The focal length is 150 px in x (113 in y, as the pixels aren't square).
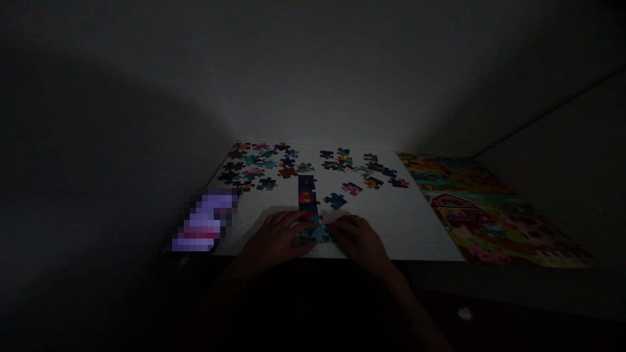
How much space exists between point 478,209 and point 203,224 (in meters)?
0.681

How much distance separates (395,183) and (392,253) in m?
0.247

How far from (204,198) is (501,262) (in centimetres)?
64.1

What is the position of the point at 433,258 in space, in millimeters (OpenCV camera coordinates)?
(252, 222, 311)

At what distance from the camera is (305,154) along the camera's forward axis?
1.703 feet

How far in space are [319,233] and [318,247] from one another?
1.28 inches

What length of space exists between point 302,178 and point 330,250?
23.9 cm

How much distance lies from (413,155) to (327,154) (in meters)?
0.344

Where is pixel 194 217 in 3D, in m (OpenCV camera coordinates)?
(-0.226, 0.105, 0.298)

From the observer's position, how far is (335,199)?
388 millimetres

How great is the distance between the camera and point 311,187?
0.412 metres

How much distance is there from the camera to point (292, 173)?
1.463 feet

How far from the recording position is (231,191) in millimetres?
355

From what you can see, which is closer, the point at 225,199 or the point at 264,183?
the point at 225,199

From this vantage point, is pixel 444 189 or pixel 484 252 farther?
pixel 444 189

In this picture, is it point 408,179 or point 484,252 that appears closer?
point 484,252

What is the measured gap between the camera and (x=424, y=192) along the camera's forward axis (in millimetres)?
439

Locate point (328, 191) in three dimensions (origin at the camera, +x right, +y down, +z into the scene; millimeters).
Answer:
(49, 52, 407)

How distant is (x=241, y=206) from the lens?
35.1 centimetres

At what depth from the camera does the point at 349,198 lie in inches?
15.54

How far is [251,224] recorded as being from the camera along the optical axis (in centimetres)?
32.3
